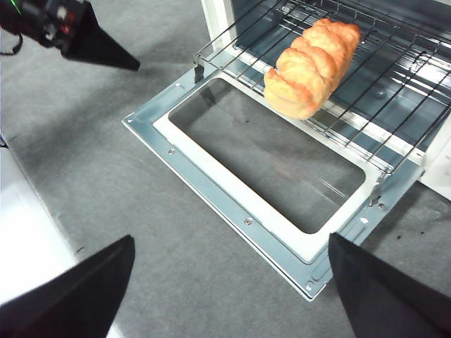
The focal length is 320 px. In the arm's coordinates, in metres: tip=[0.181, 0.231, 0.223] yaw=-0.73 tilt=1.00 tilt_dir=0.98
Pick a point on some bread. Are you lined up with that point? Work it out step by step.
Bread: at (312, 67)
Where the gripper would land if lowered vertically: (274, 328)
Offset right in the picture ≈ 0.056 m
Offset up in the picture ≈ 0.184 m
Picture right, in the arm's axes = (cos(yaw), sin(yaw)) = (cos(-0.73), sin(-0.73)) = (0.745, -0.667)
Picture up, in the arm's axes = (-sin(yaw), cos(yaw)) = (0.667, 0.745)
Move = offset right · picture right + offset up · picture up = 0.056 · (0.745, -0.667) + 0.184 · (0.667, 0.745) = (0.164, 0.100) m
Goal = tip + move = (0.181, 0.231) + (0.164, 0.100) = (0.345, 0.331) m
Distance to move = √(0.164² + 0.100²) = 0.192 m
Lined up (within 0.02 m)? 0.192 ≥ 0.02, so no
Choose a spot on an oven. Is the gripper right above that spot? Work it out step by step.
Oven: at (290, 182)
Where the gripper would land if lowered vertically: (274, 328)
Offset right in the picture ≈ 0.029 m
Offset up in the picture ≈ 0.145 m
Picture right, in the arm's axes = (cos(yaw), sin(yaw)) = (cos(-0.73), sin(-0.73)) = (0.745, -0.667)
Picture up, in the arm's axes = (-sin(yaw), cos(yaw)) = (0.667, 0.745)
Move = offset right · picture right + offset up · picture up = 0.029 · (0.745, -0.667) + 0.145 · (0.667, 0.745) = (0.118, 0.089) m
Goal = tip + move = (0.181, 0.231) + (0.118, 0.089) = (0.299, 0.320) m
Distance to move = √(0.118² + 0.089²) = 0.148 m
Lined up (within 0.02 m)? 0.148 ≥ 0.02, so no
